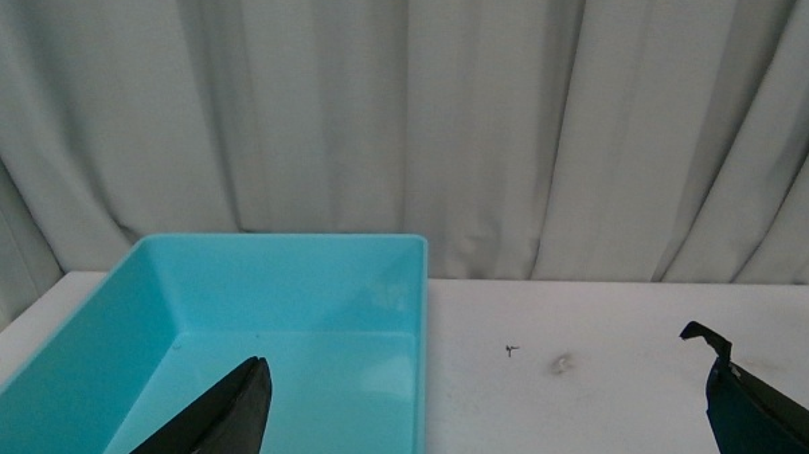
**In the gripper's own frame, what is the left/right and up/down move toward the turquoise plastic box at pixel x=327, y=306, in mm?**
left: 100 millimeters; down: 217 millimeters

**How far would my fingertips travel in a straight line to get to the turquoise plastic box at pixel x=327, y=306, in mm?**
approximately 395 millimeters

